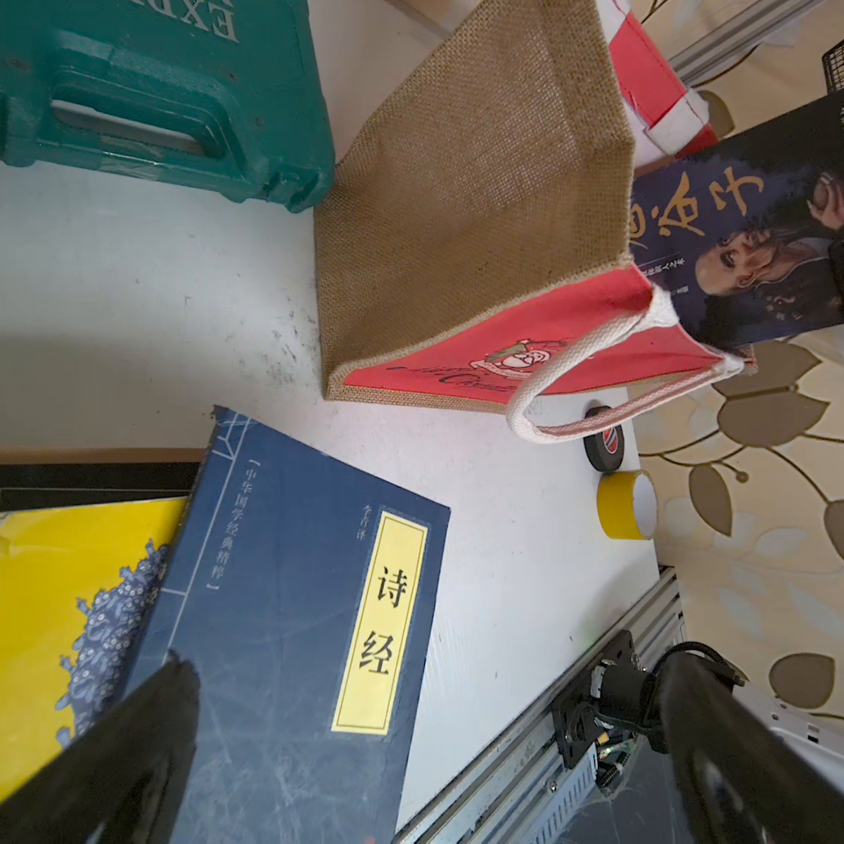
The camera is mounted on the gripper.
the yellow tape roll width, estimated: 3.3 inches
